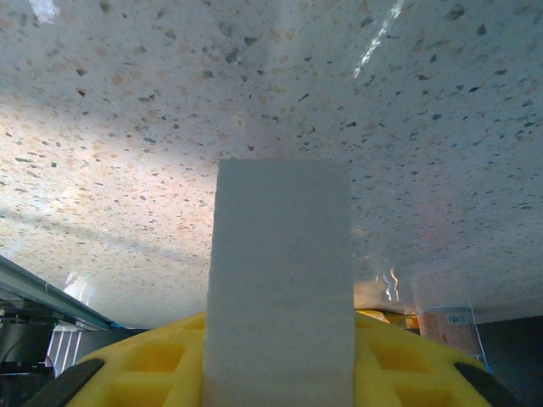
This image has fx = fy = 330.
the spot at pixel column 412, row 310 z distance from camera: 482 mm
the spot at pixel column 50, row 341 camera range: 481 mm
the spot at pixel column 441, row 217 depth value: 176 mm
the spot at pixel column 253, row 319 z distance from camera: 68 mm
